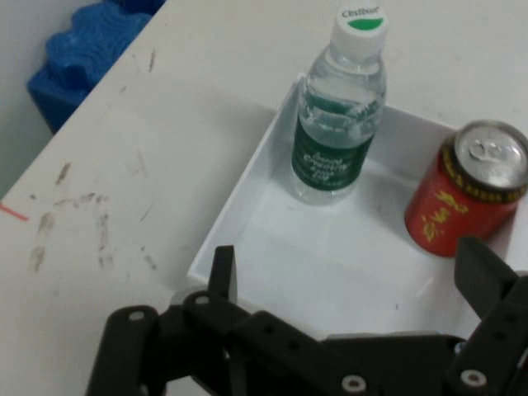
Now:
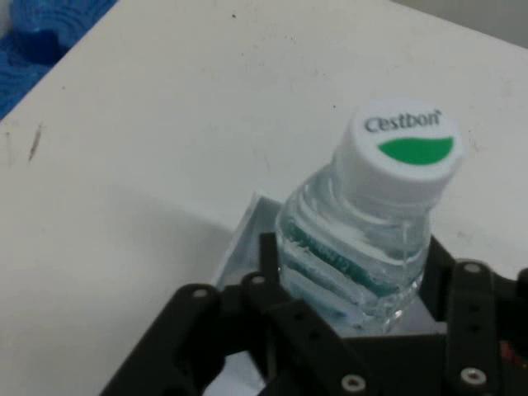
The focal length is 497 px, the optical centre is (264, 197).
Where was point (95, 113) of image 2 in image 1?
[188, 41]
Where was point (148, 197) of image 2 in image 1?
[227, 94]
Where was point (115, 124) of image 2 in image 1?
[202, 48]
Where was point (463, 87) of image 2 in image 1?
[454, 16]
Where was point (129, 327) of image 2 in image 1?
[221, 168]
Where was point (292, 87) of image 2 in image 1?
[325, 19]
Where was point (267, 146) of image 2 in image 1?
[307, 60]
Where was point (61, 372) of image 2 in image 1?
[183, 190]
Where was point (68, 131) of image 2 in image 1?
[172, 53]
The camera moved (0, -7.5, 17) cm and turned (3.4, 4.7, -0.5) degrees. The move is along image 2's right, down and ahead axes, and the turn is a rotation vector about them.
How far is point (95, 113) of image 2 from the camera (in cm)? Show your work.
Same point in image 1: (188, 41)
Lens distortion: small
With the camera's turn undone = (188, 41) rotated by (-3.4, -4.7, 0.5) degrees = (149, 70)
Disparity in x = 149 - 95 = 54 px
Pixels from centre = 149 - 264 = -115 px
Depth = (focal length * move right - pixels from centre * move ahead) / disparity = (497 * 0 - (-115) * 17) / 54 = (0 - (-1955)) / 54 = 1955 / 54 = 36.2 cm
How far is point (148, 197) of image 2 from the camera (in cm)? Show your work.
Same point in image 1: (227, 94)
Lens distortion: small
With the camera's turn undone = (227, 94) rotated by (-3.4, -4.7, 0.5) degrees = (187, 123)
Disparity in y = 123 - 197 = -74 px
Pixels from centre = 123 - 197 = -74 px
Depth = (focal length * move down - pixels from centre * move ahead) / disparity = (497 * (-7.5) - (-74) * 17) / (-74) = (-3727.5 - (-1258)) / (-74) = -2469.5 / (-74) = 33.4 cm
